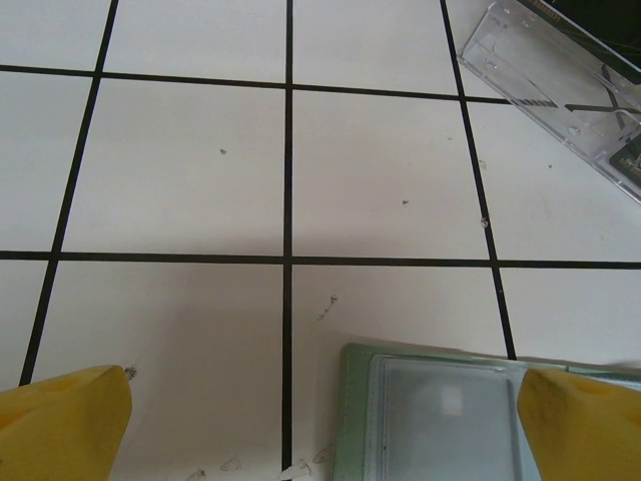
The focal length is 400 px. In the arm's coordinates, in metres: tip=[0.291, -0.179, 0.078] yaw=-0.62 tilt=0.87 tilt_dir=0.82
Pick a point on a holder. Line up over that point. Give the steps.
Holder: pixel (432, 411)
Where the gripper would land: (297, 396)
Offset right in the picture ≈ 0.055 m
Offset up in the picture ≈ -0.006 m
Picture right, in the arm's axes = (cos(yaw), sin(yaw)) = (cos(-0.62), sin(-0.62)) = (0.814, -0.581)
Picture up, in the arm's axes = (-sin(yaw), cos(yaw)) = (0.581, 0.814)
Move = offset right * picture right + offset up * picture up = 0.055 * (0.814, -0.581) + (-0.006) * (0.581, 0.814) = (0.041, -0.037) m
Target = tip + move = (0.291, -0.179) + (0.041, -0.037) = (0.332, -0.216) m
Distance to move = sqrt(0.041^2 + (-0.037)^2) = 0.055 m
Lined up before moving (within 0.02 m)? 0.055 >= 0.02, so no
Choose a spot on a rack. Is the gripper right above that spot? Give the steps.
Rack: pixel (546, 60)
Where the gripper would land: (297, 396)
Offset right in the picture ≈ 0.131 m
Offset up in the picture ≈ 0.171 m
Picture right, in the arm's axes = (cos(yaw), sin(yaw)) = (cos(-0.62), sin(-0.62)) = (0.814, -0.581)
Picture up, in the arm's axes = (-sin(yaw), cos(yaw)) = (0.581, 0.814)
Move = offset right * picture right + offset up * picture up = 0.131 * (0.814, -0.581) + 0.171 * (0.581, 0.814) = (0.206, 0.063) m
Target = tip + move = (0.291, -0.179) + (0.206, 0.063) = (0.497, -0.116) m
Distance to move = sqrt(0.206^2 + 0.063^2) = 0.215 m
Lined up (within 0.02 m)? 0.215 >= 0.02, so no
